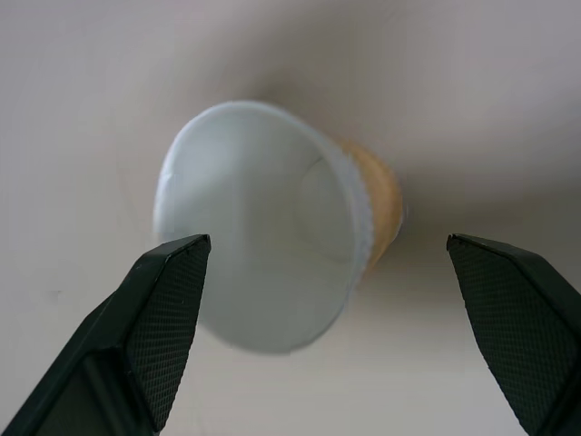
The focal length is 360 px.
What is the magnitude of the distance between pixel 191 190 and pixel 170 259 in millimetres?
43

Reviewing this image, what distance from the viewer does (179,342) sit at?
0.079 metres

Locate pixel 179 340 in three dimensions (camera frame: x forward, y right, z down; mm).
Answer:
(79, -25, 27)

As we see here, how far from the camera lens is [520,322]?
0.073m

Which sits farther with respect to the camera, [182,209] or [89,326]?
[182,209]

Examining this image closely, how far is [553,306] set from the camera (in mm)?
63

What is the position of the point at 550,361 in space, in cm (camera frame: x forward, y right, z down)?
(6.4, 4.7, 2.6)

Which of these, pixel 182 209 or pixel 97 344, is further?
pixel 182 209

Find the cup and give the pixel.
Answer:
(262, 219)

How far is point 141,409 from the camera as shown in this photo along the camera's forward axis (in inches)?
2.51

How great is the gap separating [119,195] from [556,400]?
262 millimetres

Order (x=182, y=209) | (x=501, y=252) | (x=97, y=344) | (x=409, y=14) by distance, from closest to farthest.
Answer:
1. (x=97, y=344)
2. (x=501, y=252)
3. (x=182, y=209)
4. (x=409, y=14)

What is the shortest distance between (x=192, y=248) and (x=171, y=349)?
0.024 meters

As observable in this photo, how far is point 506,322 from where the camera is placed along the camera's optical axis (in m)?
0.078

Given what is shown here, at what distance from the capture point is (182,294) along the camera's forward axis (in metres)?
0.082

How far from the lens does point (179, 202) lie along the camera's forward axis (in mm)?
114

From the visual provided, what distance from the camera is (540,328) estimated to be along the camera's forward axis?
2.61 inches

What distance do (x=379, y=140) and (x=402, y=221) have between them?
36 mm
